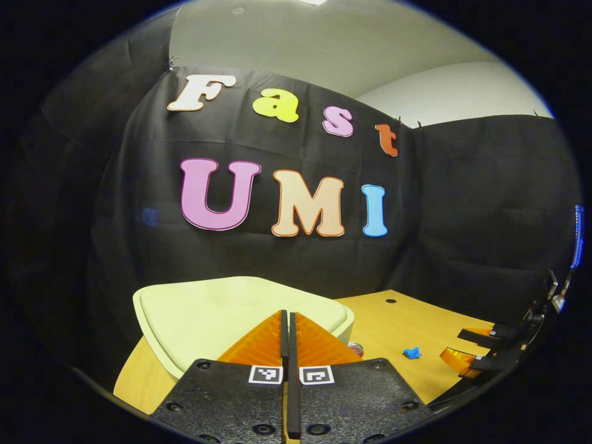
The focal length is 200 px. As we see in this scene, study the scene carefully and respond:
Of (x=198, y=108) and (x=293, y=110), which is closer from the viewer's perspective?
(x=198, y=108)

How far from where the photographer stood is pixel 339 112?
0.909 m

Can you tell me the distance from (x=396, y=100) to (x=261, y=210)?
75.03 inches

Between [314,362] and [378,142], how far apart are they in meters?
1.201

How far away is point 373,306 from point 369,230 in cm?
39.8

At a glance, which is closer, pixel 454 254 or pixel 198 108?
pixel 198 108

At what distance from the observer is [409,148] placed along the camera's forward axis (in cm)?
110.1

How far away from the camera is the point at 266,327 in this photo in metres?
0.115

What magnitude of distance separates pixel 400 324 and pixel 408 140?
4.144 feet

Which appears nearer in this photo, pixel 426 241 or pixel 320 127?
pixel 320 127

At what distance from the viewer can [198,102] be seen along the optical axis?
635mm

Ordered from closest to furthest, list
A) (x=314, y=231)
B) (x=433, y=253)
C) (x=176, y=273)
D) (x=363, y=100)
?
(x=176, y=273), (x=314, y=231), (x=433, y=253), (x=363, y=100)

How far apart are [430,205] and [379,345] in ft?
3.184

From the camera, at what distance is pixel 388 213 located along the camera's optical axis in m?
0.962

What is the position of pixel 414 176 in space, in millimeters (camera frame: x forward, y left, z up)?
(1082, -769, 339)

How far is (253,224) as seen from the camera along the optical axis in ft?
2.288

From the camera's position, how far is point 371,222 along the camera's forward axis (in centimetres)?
90.9

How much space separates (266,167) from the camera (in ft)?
2.395

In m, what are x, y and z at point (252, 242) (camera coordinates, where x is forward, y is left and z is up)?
(0.694, 0.156, -0.084)

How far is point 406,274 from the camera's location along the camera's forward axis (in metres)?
0.998

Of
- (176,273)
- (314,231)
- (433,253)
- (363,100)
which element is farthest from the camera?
(363,100)

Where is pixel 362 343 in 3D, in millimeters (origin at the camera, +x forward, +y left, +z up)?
(438, -192, -387)

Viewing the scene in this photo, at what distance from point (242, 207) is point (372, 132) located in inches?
34.91
